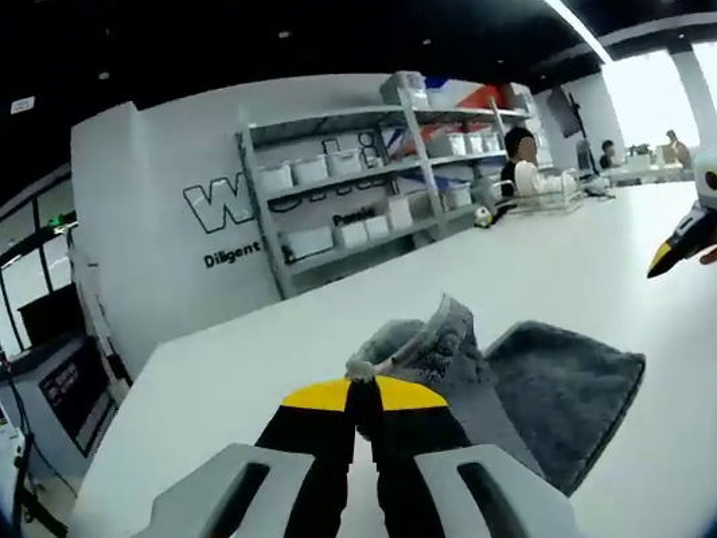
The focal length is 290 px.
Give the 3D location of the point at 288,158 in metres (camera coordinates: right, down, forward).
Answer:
(-0.688, -1.078, 2.581)

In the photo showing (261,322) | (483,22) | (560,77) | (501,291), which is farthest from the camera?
(560,77)

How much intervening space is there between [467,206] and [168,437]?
3167 millimetres

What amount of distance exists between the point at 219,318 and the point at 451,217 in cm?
239.1

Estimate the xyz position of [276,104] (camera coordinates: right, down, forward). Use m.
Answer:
(-0.837, -1.650, 2.447)

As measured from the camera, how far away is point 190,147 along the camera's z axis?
83.37 inches

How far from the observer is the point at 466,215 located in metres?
3.257

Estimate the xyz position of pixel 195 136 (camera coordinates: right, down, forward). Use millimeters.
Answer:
(-1525, -1209, 2129)

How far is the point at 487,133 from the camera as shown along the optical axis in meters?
3.030

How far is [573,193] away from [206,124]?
9.445ft

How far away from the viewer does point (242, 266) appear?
2.428m

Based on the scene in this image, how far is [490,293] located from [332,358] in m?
0.328

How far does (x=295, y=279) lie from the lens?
2515 millimetres

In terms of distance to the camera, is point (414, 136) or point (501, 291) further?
point (414, 136)

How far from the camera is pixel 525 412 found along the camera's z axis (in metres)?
0.182

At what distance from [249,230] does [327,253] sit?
773 mm

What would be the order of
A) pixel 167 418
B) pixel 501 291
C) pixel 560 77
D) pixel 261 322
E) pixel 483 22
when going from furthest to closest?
pixel 560 77 → pixel 483 22 → pixel 261 322 → pixel 501 291 → pixel 167 418

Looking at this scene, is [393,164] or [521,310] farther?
[393,164]

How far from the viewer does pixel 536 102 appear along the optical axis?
4.026m

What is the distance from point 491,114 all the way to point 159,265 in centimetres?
418.5

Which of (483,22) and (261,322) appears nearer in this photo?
(261,322)

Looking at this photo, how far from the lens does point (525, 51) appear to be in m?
2.823

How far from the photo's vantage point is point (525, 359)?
0.806 ft
